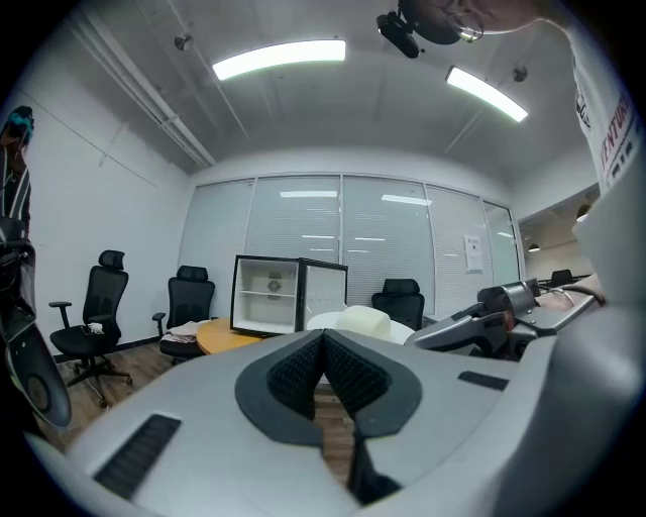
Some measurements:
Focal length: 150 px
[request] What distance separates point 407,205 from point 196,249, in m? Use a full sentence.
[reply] Going straight from point 407,205 to point 196,249 covers 2.63m.
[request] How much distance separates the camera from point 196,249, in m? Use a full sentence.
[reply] Point 196,249 appears at a camera distance of 1.62m.
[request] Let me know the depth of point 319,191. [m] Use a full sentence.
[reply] The distance from the camera to point 319,191 is 1.66m.
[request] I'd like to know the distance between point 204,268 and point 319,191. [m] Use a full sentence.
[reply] A string stretched from point 204,268 to point 319,191 would measure 1.56m.
